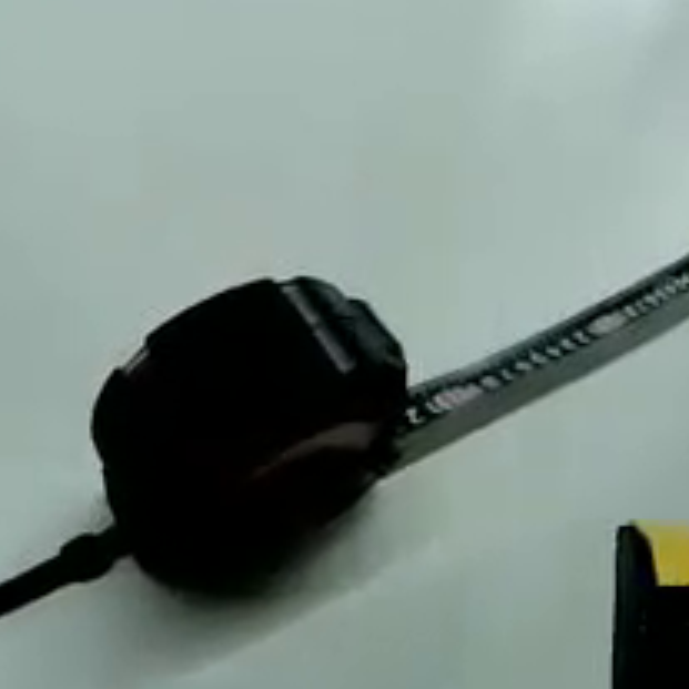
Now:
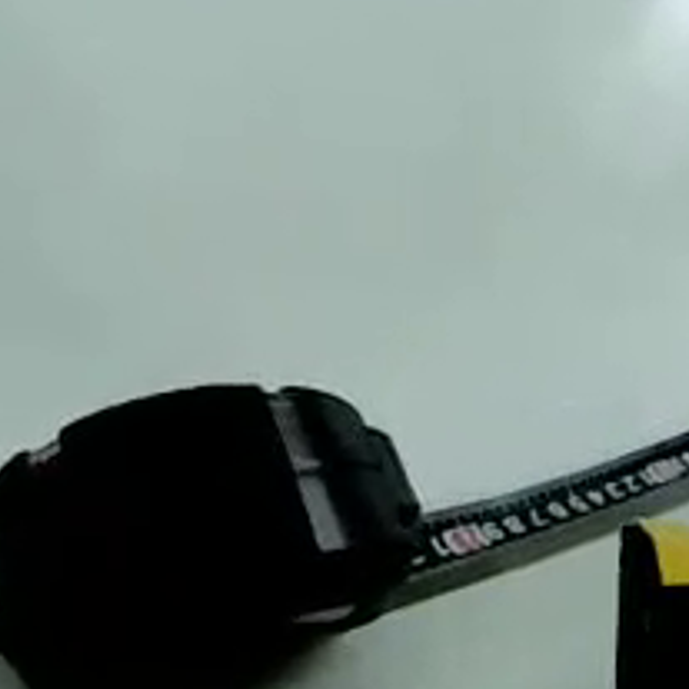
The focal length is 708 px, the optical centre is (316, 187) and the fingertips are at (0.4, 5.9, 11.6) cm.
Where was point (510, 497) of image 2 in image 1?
[482, 363]
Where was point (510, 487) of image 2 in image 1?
[481, 356]
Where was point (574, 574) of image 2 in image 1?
[543, 422]
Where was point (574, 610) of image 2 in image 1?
[546, 458]
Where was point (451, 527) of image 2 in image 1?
[439, 392]
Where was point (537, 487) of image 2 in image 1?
[503, 352]
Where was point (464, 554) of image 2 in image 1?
[451, 409]
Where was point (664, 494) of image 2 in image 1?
[610, 342]
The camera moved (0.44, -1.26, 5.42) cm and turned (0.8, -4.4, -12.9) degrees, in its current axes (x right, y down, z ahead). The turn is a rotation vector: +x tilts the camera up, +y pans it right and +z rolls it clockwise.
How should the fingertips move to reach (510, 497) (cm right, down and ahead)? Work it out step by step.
Same point in image 1: (482, 363)
Lens distortion: too large to triangulate
Depth by eye: about 20.9 cm
Right of the camera: about 6.3 cm
Down from the camera: about 10.1 cm
Offset = (right, down, depth) - fingertips = (6.3, 10.1, 20.9) - (0.4, 5.9, 11.6) = (5.9, 4.2, 9.3) cm
If I closed now, would that point be between the fingertips? no
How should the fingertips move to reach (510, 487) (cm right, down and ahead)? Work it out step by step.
Same point in image 1: (481, 356)
Lens distortion: too large to triangulate
Depth by eye: about 21.9 cm
Right of the camera: about 6.6 cm
Down from the camera: about 10.2 cm
Offset = (right, down, depth) - fingertips = (6.6, 10.2, 21.9) - (0.4, 5.9, 11.6) = (6.2, 4.3, 10.3) cm
If I closed now, would that point be between the fingertips? no
